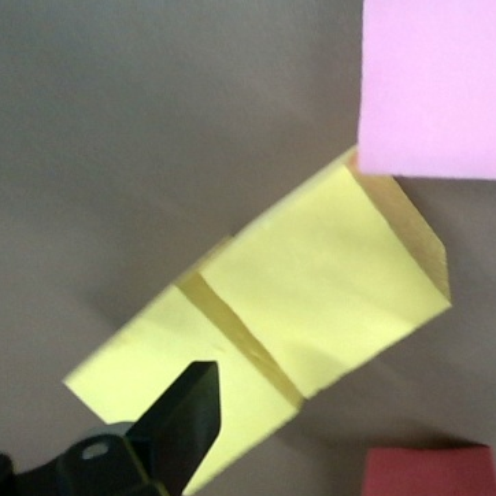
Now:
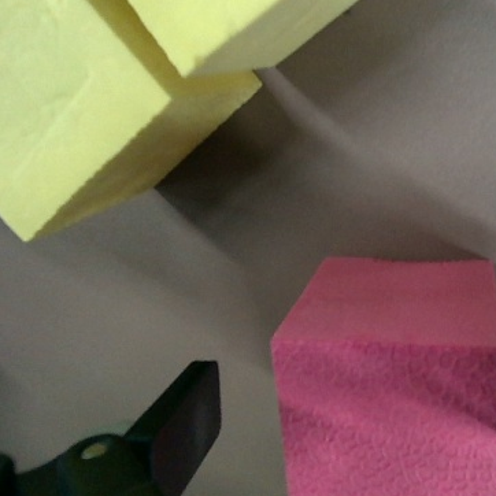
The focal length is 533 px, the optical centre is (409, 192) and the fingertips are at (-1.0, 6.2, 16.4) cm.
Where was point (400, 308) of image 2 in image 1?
out of view
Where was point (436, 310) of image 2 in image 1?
out of view
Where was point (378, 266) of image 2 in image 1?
[412, 458]
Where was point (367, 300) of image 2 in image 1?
out of view
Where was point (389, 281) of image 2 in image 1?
[424, 476]
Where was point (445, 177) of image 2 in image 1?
[456, 394]
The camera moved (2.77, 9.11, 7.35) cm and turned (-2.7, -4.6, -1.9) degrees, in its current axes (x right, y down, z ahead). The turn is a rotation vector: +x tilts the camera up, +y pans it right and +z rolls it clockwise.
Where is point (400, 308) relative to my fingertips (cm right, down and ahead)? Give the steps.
Same point in image 1: out of view, so can't triangulate
Depth ≈ 15.1 cm
Right of the camera = (x - centre x) * depth / focal length = (400 - 409) * 15.1 / 533 = -0.3 cm
Down from the camera = (y - centre y) * depth / focal length = (308 - 192) * 15.1 / 533 = 3.3 cm
From the fingertips = (right, down, depth) - fingertips = (-0.3, 3.3, 15.1) - (-1.0, 6.2, 16.4) = (0.7, -2.9, -1.3) cm
Between the fingers? no
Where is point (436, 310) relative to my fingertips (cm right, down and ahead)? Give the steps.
Same point in image 1: out of view, so can't triangulate
Depth ≈ 14.9 cm
Right of the camera = (x - centre x) * depth / focal length = (436 - 409) * 14.9 / 533 = 0.8 cm
Down from the camera = (y - centre y) * depth / focal length = (310 - 192) * 14.9 / 533 = 3.3 cm
From the fingertips = (right, down, depth) - fingertips = (0.8, 3.3, 14.9) - (-1.0, 6.2, 16.4) = (1.8, -2.9, -1.5) cm
Between the fingers? no
